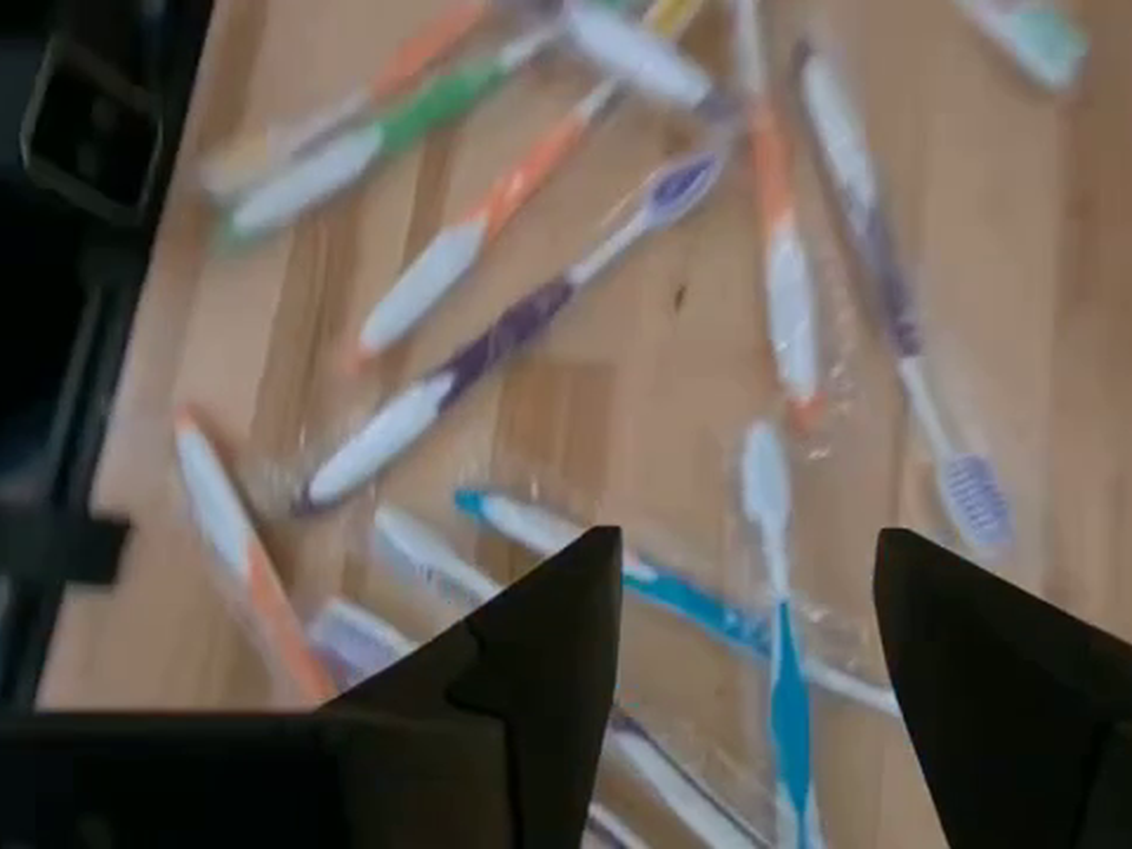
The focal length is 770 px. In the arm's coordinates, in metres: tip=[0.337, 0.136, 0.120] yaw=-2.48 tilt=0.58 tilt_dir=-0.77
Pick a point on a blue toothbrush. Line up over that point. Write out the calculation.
Blue toothbrush: pixel (784, 654)
Spot straight below the gripper: (752, 578)
Error right in the picture ≈ 0.009 m
Error up in the picture ≈ -0.022 m
Picture right, in the arm's axes = (cos(yaw), sin(yaw)) = (cos(-2.48), sin(-2.48)) = (-0.789, -0.614)
Picture up, in the arm's axes = (-sin(yaw), cos(yaw)) = (0.614, -0.789)
Move = error right × picture right + error up × picture up = 0.009 × (-0.789, -0.614) + (-0.022) × (0.614, -0.789) = (-0.021, 0.012) m
New position = tip + move = (0.337, 0.136) + (-0.021, 0.012) = (0.316, 0.148) m
Distance to move = √((-0.021)² + 0.012²) = 0.024 m
Already lined up (within 0.02 m)? 0.024 ≥ 0.02, so no
